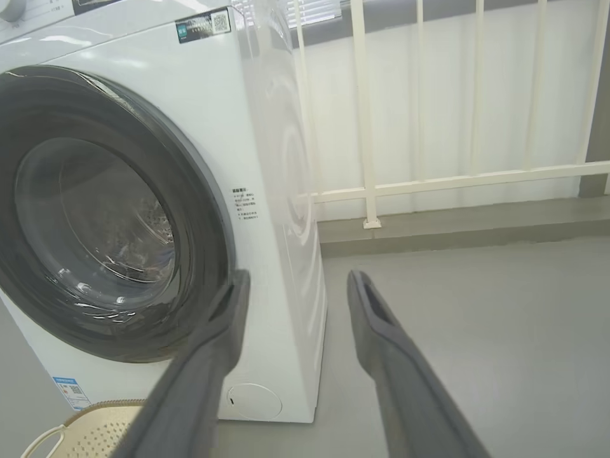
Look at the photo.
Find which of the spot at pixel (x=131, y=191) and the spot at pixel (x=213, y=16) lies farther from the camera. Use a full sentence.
Between the spot at pixel (x=213, y=16) and the spot at pixel (x=131, y=191), the one that lies farther from the camera is the spot at pixel (x=131, y=191).

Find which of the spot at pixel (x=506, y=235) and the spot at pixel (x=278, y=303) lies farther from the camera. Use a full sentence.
Between the spot at pixel (x=278, y=303) and the spot at pixel (x=506, y=235), the one that lies farther from the camera is the spot at pixel (x=506, y=235).

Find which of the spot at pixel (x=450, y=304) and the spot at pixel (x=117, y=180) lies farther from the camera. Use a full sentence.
Between the spot at pixel (x=117, y=180) and the spot at pixel (x=450, y=304), the one that lies farther from the camera is the spot at pixel (x=450, y=304).

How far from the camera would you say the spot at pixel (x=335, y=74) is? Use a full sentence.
The camera sees the spot at pixel (x=335, y=74) at a depth of 109.8 centimetres.

